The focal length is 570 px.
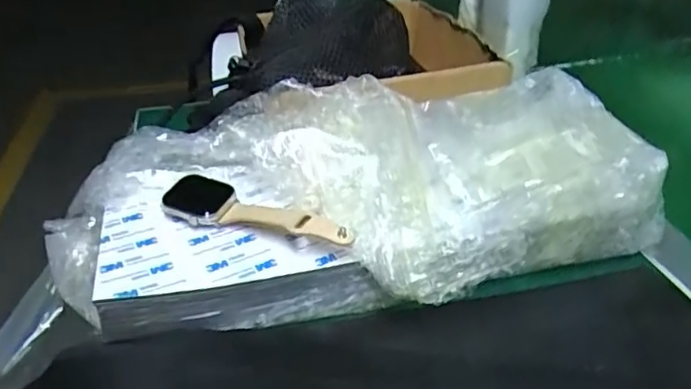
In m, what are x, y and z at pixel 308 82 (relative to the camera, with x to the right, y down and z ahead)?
(-0.026, -0.081, 0.408)

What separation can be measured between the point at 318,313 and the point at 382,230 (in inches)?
2.50

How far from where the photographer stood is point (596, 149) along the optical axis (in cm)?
36.3

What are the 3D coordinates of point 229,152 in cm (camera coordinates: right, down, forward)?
(-8.1, -2.9, 39.4)

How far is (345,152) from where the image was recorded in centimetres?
37.0

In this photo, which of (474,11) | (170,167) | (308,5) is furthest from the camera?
(474,11)

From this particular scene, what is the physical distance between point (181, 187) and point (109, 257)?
0.065 m

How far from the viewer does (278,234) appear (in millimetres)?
345

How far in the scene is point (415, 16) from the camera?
63.9 cm

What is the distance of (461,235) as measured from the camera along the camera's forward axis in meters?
0.335

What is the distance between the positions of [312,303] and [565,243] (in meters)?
0.161

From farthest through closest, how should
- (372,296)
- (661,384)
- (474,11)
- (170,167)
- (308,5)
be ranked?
(474,11) → (308,5) → (170,167) → (372,296) → (661,384)

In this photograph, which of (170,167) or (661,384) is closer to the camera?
(661,384)

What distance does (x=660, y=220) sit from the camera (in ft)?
1.231

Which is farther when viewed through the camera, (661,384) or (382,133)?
(382,133)

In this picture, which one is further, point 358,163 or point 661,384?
point 358,163

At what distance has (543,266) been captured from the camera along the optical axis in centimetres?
35.9

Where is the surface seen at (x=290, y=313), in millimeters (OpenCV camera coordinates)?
(-32, 70, 332)

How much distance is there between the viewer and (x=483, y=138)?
1.332ft

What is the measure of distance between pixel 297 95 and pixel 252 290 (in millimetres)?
149

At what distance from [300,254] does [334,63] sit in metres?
0.236

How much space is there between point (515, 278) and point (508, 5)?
0.277m

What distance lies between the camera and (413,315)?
33.3cm
